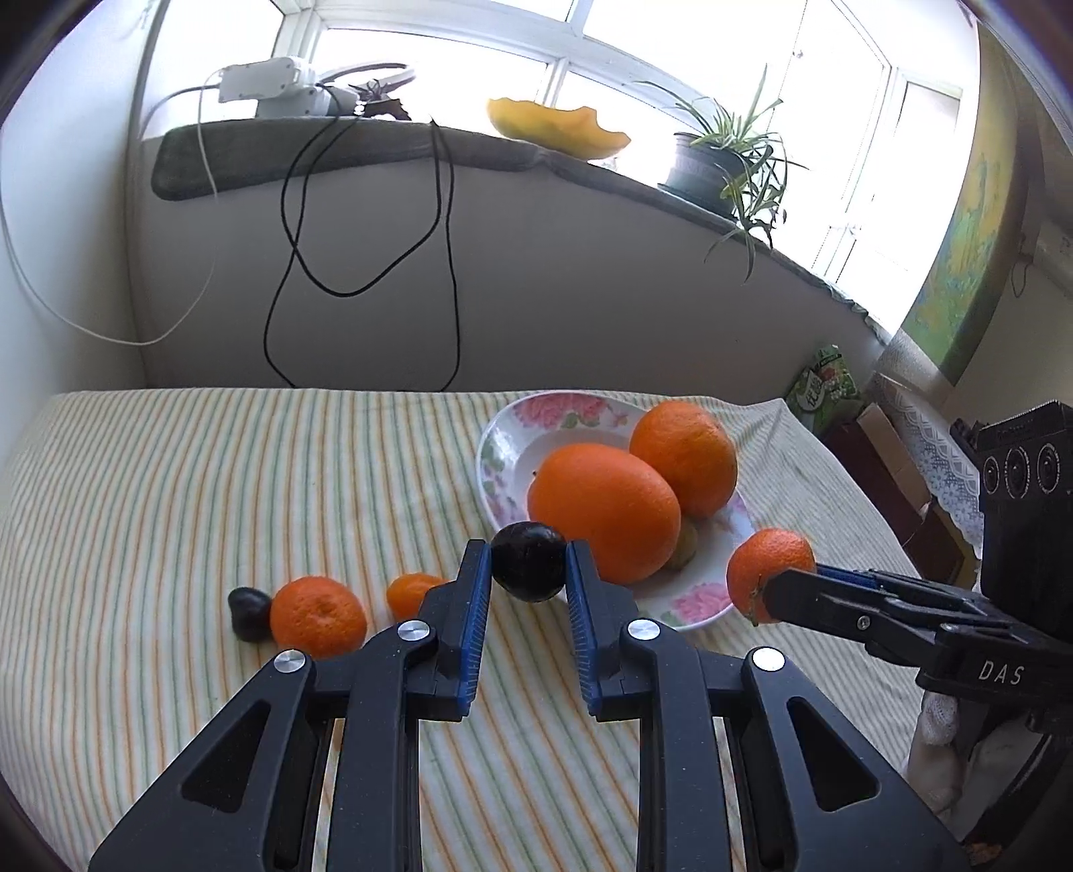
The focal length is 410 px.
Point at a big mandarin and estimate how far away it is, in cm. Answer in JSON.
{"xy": [594, 492], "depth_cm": 17.5}
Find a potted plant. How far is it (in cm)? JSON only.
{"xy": [731, 152], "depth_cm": 39.3}
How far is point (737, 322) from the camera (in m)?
0.623
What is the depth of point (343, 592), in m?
0.143
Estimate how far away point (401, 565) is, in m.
0.189
